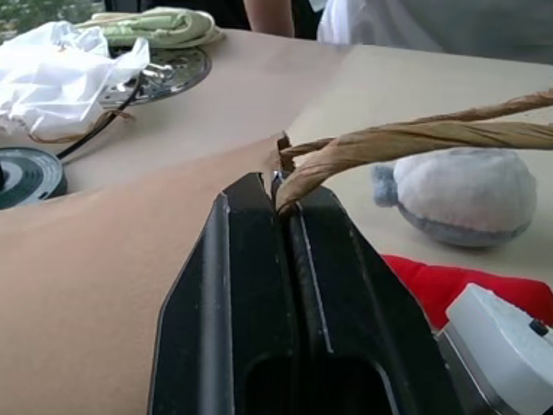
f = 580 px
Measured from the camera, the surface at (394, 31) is 82.4 centimetres away.
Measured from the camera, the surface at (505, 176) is 36.0 centimetres away.
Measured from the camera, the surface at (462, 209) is 36.0 centimetres away.
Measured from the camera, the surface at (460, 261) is 37.7 centimetres away.
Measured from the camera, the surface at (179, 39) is 70.7 centimetres away.
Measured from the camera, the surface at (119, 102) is 54.0 centimetres away.
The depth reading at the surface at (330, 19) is 86.8 centimetres.
